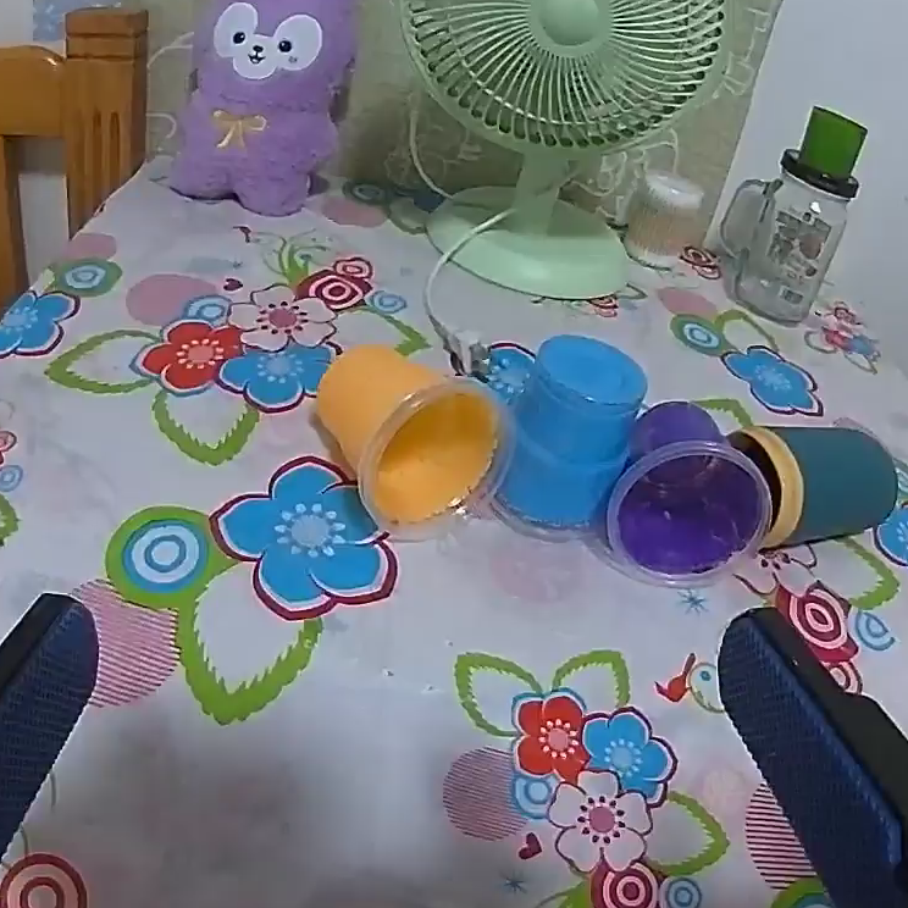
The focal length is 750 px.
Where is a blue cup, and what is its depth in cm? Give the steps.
Location: (572, 432)
Edges: (543, 529), (593, 339)
Apparent size = √((593 − 543)² + (529 − 339)²) = 196 px
Physical size ≈ 9.3 cm
Depth = focal length × physical size ÷ apparent size = 750 × 9.3 ÷ 196 = 35.6 cm
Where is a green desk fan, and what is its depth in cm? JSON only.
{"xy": [560, 60], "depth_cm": 42.6}
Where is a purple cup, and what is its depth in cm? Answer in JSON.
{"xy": [688, 505], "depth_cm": 34.6}
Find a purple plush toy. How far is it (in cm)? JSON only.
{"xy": [267, 84], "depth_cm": 55.2}
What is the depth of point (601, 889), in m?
0.216
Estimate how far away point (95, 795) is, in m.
0.217
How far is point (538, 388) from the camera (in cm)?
33.4
